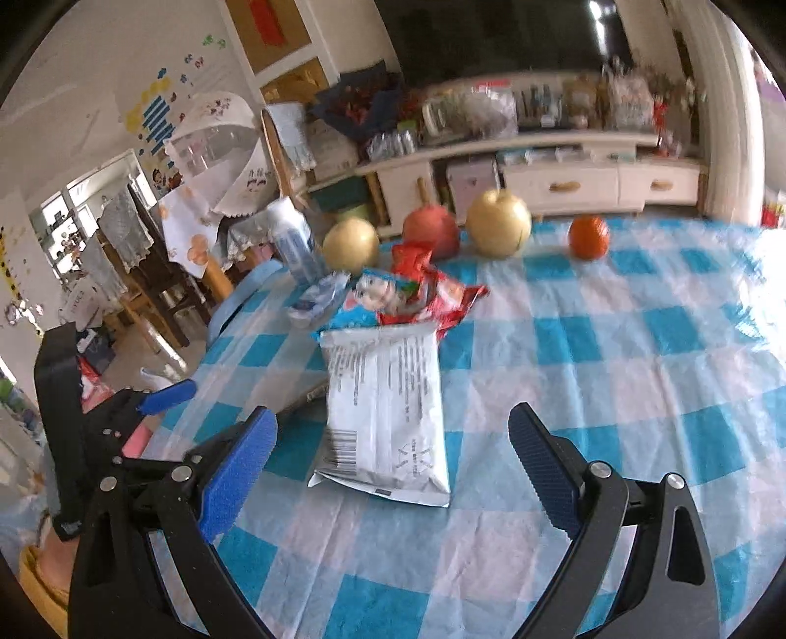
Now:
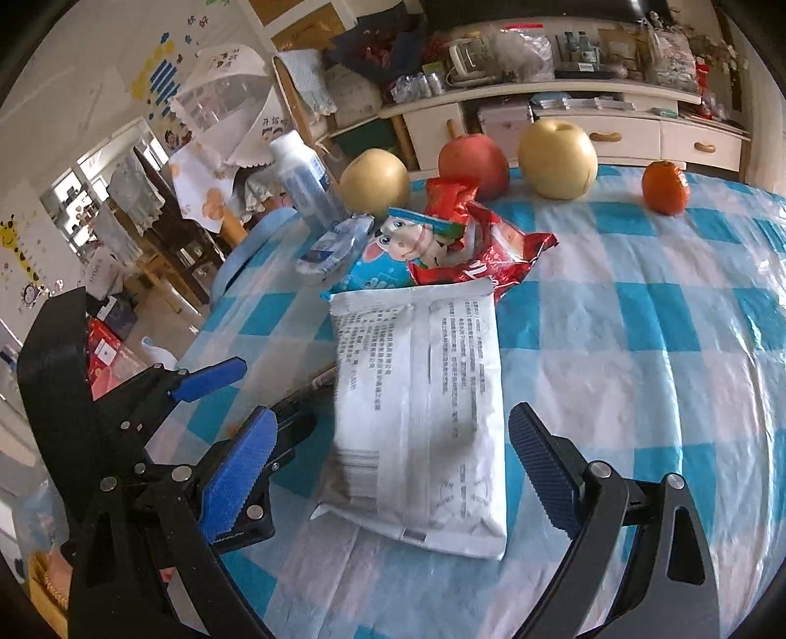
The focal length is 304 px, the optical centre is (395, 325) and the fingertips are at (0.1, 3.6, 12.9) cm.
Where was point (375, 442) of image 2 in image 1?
[354, 425]
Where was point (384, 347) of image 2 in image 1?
[359, 366]
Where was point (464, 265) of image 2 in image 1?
[417, 312]
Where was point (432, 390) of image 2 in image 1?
[391, 393]
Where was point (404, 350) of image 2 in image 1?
[372, 368]
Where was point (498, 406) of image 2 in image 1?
[437, 403]
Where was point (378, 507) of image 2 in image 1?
[357, 469]
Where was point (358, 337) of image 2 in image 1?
[341, 360]
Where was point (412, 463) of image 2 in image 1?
[379, 440]
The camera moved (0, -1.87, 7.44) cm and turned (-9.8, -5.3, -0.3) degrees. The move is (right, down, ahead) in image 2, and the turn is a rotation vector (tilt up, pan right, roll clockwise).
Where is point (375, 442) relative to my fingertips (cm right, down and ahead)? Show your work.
In image 1: (354, 425)
Lens distortion: small
Without the rotation = (354, 425) rotated by (9.8, 5.3, 0.3) degrees = (383, 369)
Disparity in y = 369 − 442 = -73 px
Pixels from centre = 369 − 325 = 44 px
Depth = (focal length × move down − pixels from centre × move ahead) ÷ disparity = (304 × (-1.87) − 44 × 7.44) ÷ (-73) = (-568.48 − 327.36) ÷ (-73) = -895.84 ÷ (-73) = 12.3 cm
Right of the camera ≈ -0.9 cm
Down from the camera ≈ 5.0 cm
From the fingertips = (right, down, depth) − fingertips = (-0.9, 5.0, 12.3) − (0.1, 3.6, 12.9) = (-1.0, 1.4, -0.6) cm
Between the fingers? maybe
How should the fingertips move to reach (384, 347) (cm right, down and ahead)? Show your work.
In image 1: (359, 366)
Lens distortion: small
Without the rotation = (359, 366) rotated by (9.8, 5.3, 0.3) degrees = (387, 314)
Disparity in y = 314 − 347 = -33 px
Pixels from centre = 314 − 325 = -11 px
Depth = (focal length × move down − pixels from centre × move ahead) ÷ disparity = (304 × (-1.87) − (-11) × 7.44) ÷ (-33) = (-568.48 − (-81.84)) ÷ (-33) = -486.64 ÷ (-33) = 14.7 cm
Right of the camera = (x − centre x) × depth ÷ focal length = (384 − 395) × 14.7 ÷ 304 = -0.5 cm
Down from the camera = (y − centre y) × depth ÷ focal length = (347 − 325) × 14.7 ÷ 304 = 1.1 cm
From the fingertips = (right, down, depth) − fingertips = (-0.5, 1.1, 14.7) − (0.1, 3.6, 12.9) = (-0.6, -2.5, 1.8) cm
Between the fingers? no
